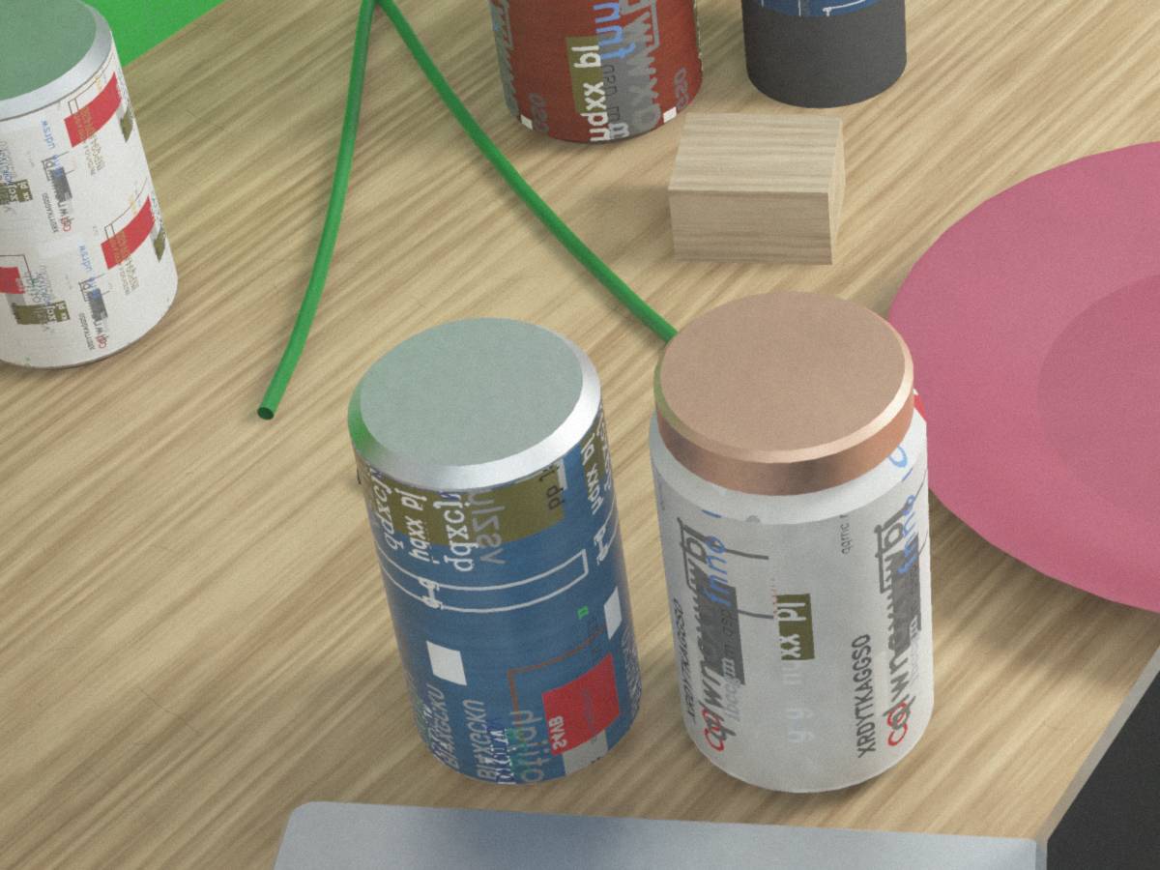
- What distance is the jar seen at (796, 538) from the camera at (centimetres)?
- 64.4 centimeters.
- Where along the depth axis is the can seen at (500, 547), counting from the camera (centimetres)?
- 66.3 centimeters.
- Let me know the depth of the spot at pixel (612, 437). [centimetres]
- 83.4 centimeters.
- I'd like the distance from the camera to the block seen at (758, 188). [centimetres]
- 87.2 centimeters.
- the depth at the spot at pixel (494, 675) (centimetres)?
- 69.4 centimeters.
